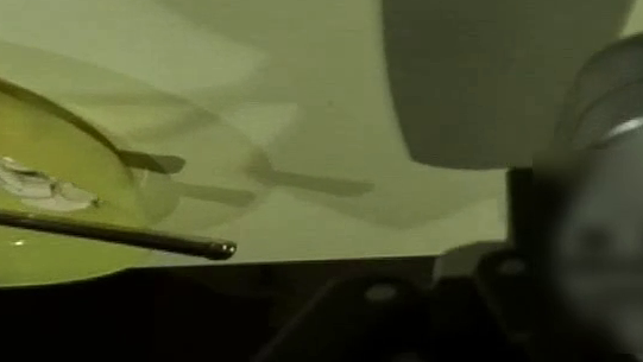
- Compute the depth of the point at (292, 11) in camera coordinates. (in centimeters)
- 19.5 cm
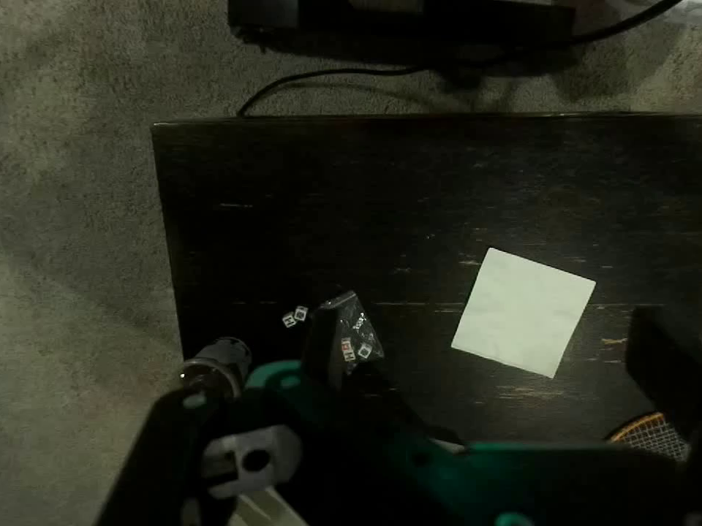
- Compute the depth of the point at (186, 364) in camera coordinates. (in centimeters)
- 73.5 cm
